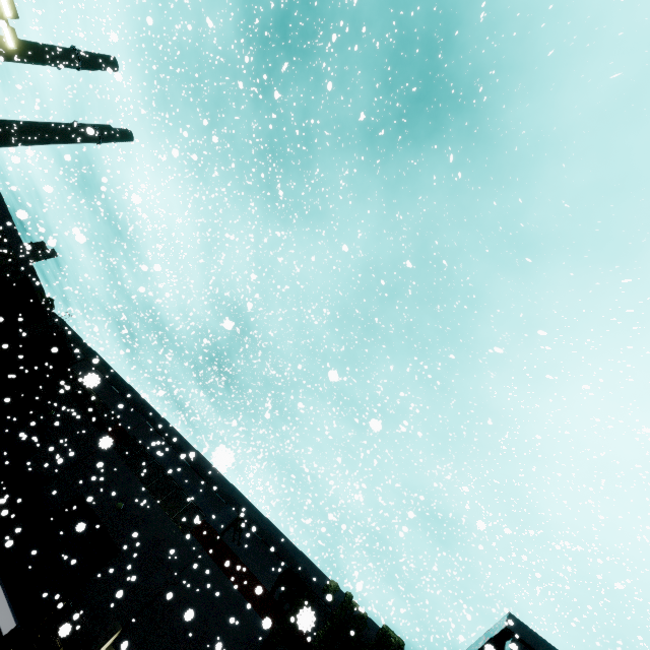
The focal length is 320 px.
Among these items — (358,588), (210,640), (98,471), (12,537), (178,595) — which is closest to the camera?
(358,588)

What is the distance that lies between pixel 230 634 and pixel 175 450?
38.2ft

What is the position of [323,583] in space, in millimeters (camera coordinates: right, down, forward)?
(-83, 14017, 17625)

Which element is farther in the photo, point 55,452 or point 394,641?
point 55,452

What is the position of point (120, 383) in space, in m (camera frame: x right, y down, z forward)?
(-17.90, 5.11, 28.42)

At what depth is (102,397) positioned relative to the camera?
2722cm

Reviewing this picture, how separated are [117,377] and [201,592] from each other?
19379 millimetres

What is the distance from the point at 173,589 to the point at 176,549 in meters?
1.89

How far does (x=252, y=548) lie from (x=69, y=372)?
23412mm

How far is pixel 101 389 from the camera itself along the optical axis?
1100 inches

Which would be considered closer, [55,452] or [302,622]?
[302,622]

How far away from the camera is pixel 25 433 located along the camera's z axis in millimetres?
24266

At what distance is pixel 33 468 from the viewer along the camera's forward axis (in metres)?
21.8

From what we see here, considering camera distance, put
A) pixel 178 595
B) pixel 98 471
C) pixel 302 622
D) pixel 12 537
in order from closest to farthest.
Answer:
pixel 302 622 < pixel 178 595 < pixel 12 537 < pixel 98 471

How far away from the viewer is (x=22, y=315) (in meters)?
21.6

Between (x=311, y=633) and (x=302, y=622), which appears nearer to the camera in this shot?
(x=302, y=622)

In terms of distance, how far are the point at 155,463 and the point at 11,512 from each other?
7710 mm

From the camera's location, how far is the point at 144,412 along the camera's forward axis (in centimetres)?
2603

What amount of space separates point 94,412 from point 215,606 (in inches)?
692

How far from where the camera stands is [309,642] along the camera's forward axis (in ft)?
51.8

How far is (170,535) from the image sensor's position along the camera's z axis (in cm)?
1912

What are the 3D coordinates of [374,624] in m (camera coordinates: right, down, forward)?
(2.48, 15.08, 16.39)

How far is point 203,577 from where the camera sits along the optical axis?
17.6 meters
